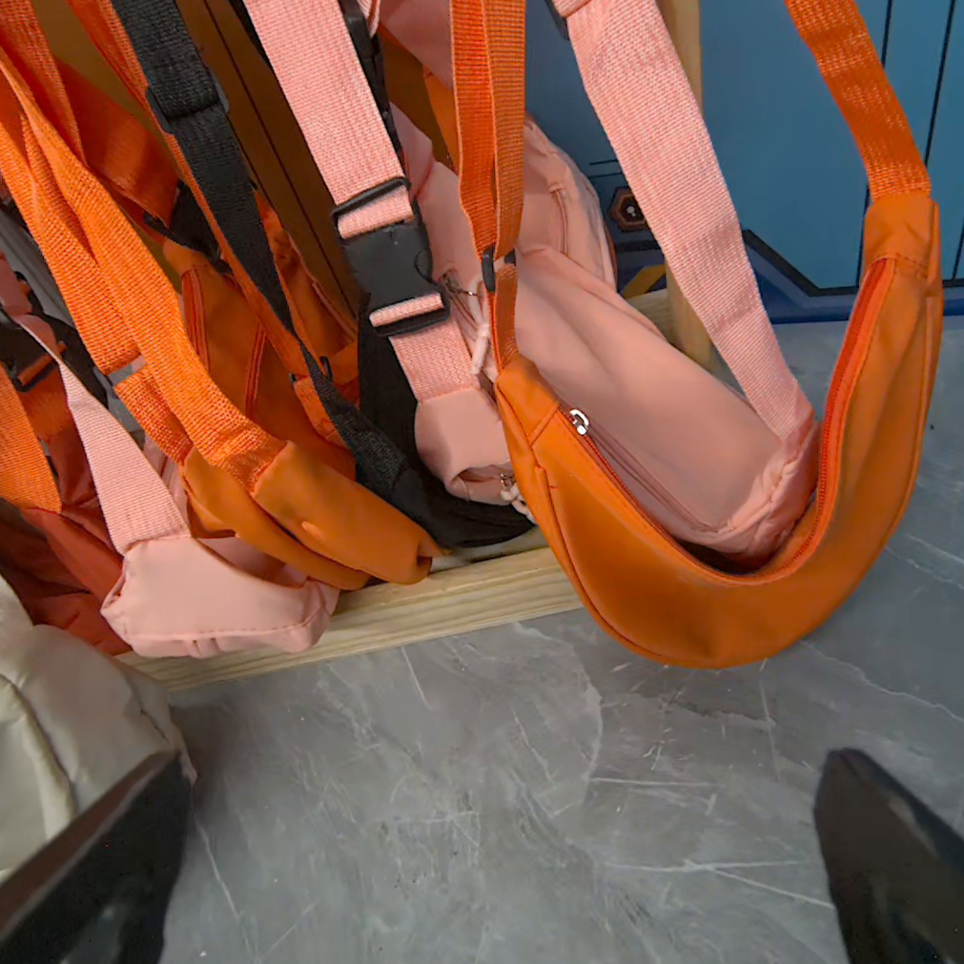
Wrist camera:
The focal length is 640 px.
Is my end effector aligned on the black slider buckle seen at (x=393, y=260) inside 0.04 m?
No
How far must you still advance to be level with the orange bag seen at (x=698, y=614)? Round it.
19 cm
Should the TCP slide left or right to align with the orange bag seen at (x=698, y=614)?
Right
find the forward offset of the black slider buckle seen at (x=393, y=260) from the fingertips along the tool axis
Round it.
26 cm
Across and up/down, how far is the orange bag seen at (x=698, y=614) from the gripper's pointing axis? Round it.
10 cm right, then 14 cm down
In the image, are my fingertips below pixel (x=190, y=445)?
Yes
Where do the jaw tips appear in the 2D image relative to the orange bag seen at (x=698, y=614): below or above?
Below
